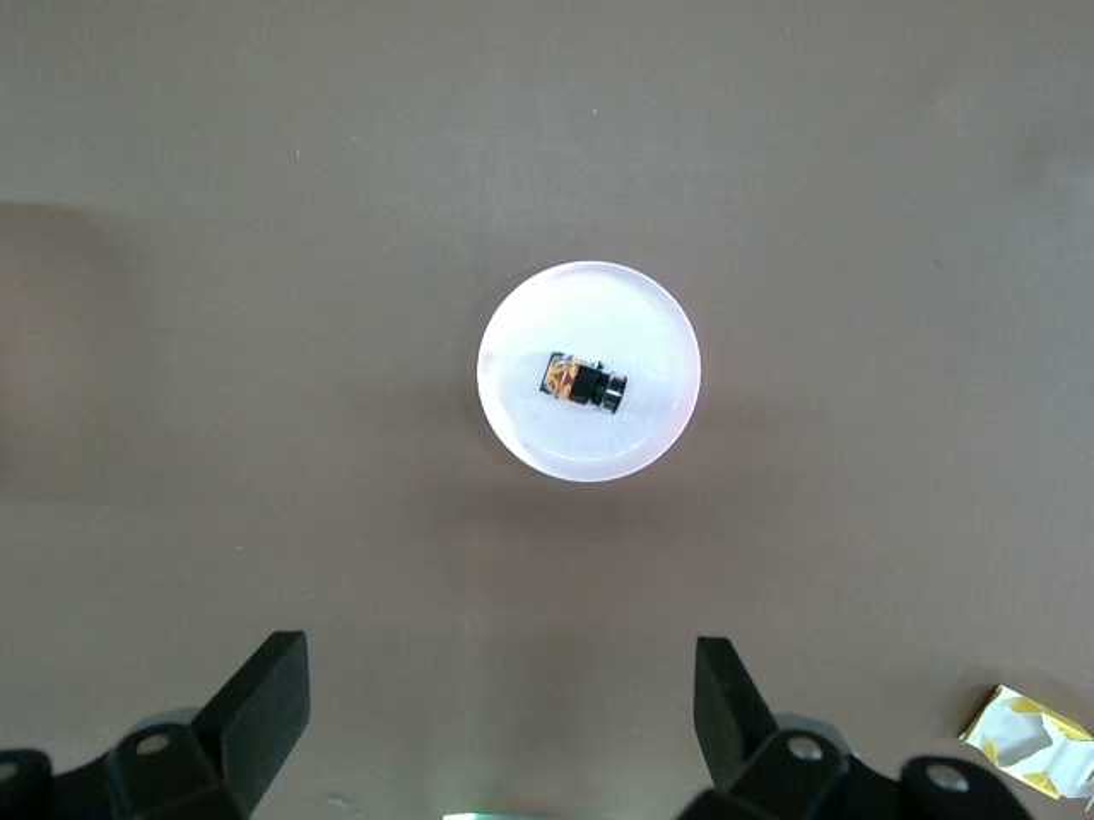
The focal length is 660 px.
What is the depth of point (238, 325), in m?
0.56
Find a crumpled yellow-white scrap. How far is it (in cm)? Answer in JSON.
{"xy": [1026, 738], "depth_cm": 61.3}
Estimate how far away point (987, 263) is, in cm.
54.4
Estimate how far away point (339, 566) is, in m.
0.60
